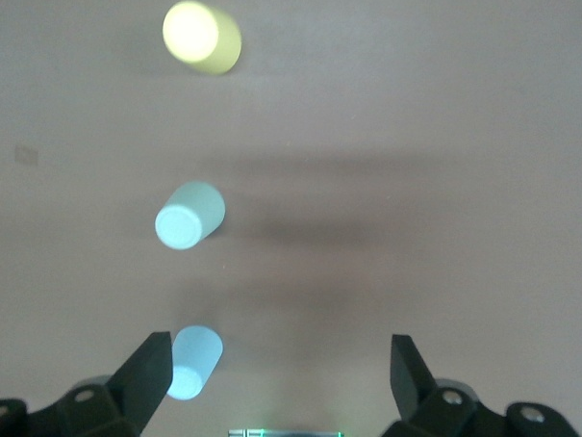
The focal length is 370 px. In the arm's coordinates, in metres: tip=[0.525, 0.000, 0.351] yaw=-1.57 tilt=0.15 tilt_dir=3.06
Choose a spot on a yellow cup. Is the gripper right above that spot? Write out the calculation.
Yellow cup: pixel (202, 37)
Going straight down, the gripper lands at: (302, 181)
Error right in the picture ≈ -0.096 m
Error up in the picture ≈ 0.169 m
Picture right, in the arm's axes = (cos(yaw), sin(yaw)) = (cos(-1.57), sin(-1.57)) = (0.001, -1.000)
Picture up, in the arm's axes = (-sin(yaw), cos(yaw)) = (1.000, 0.001)
Move = error right × picture right + error up × picture up = -0.096 × (0.001, -1.000) + 0.169 × (1.000, 0.001) = (0.169, 0.096) m
New position = tip + move = (0.525, 0.000) + (0.169, 0.096) = (0.694, 0.096) m
Length of the move = √(0.169² + 0.096²) = 0.194 m
Lined up (within 0.02 m)? 0.194 ≥ 0.02, so no
